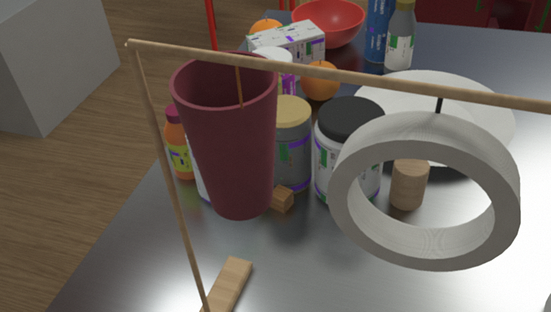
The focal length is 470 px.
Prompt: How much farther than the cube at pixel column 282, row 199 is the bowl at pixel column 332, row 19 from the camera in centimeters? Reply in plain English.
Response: The depth offset of the bowl at pixel column 332, row 19 relative to the cube at pixel column 282, row 199 is 36.9 cm.

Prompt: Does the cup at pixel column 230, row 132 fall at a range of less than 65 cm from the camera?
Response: yep

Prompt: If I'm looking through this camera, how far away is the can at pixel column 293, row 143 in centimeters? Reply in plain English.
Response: In this image, the depth of the can at pixel column 293, row 143 is roughly 57.3 cm.

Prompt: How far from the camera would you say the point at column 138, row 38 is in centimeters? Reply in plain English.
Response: The point at column 138, row 38 lies at roughly 256.1 cm from the camera.

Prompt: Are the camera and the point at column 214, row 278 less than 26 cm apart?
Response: nope

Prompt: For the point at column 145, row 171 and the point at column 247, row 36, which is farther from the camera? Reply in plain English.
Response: Of the point at column 145, row 171 and the point at column 247, row 36, the camera is farther from the point at column 145, row 171.

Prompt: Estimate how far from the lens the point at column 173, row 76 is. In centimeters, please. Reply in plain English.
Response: The estimated depth of the point at column 173, row 76 from the camera is 31.3 cm.

